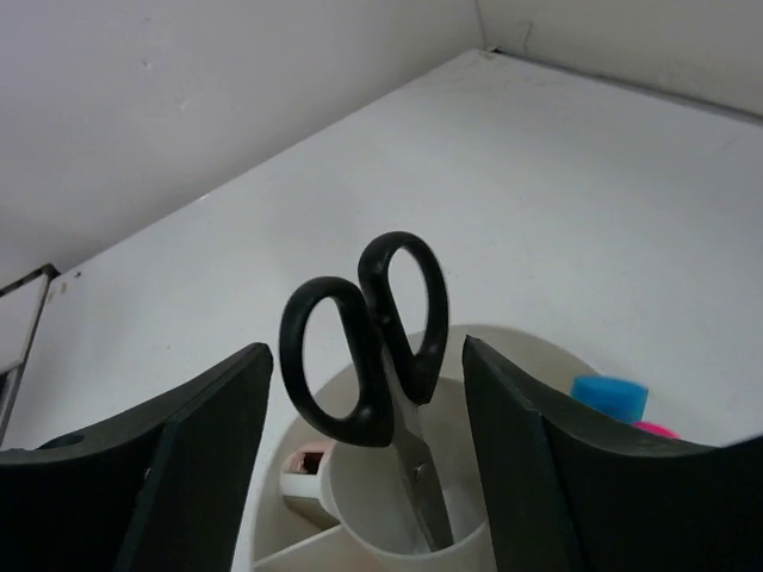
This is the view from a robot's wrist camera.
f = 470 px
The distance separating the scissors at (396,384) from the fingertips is 0.6 in.
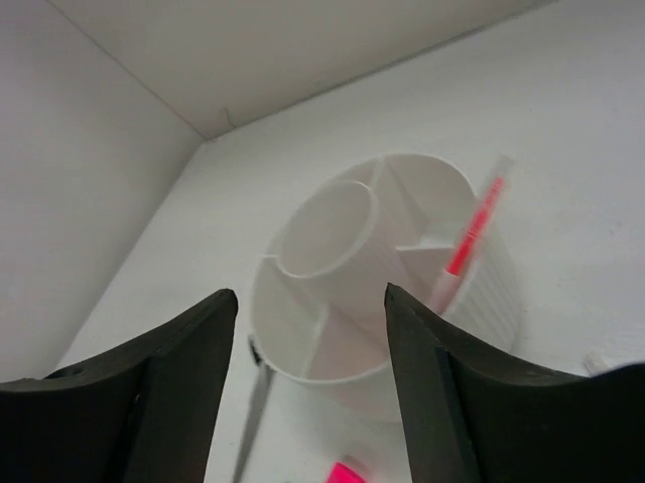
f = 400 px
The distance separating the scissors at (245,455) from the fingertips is 8.5 in.
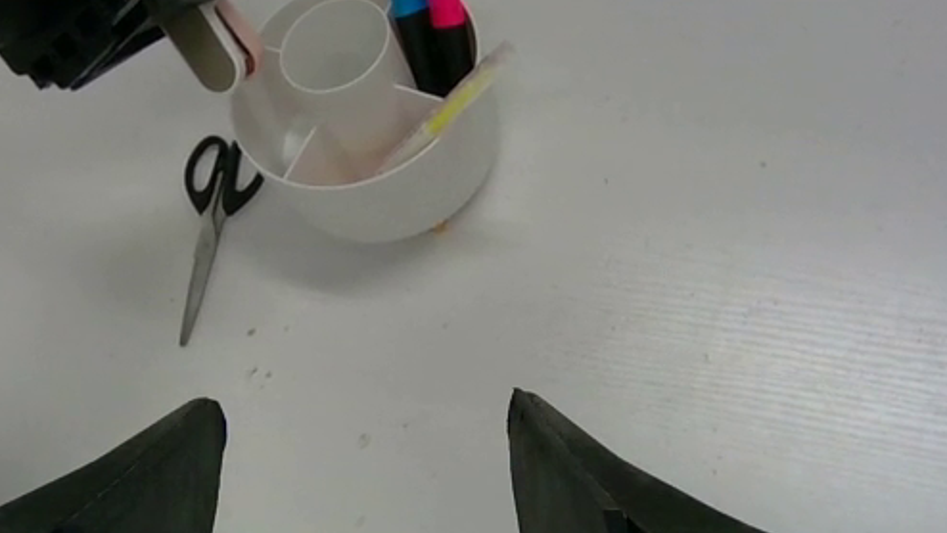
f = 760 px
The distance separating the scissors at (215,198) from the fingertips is 16.2 in.
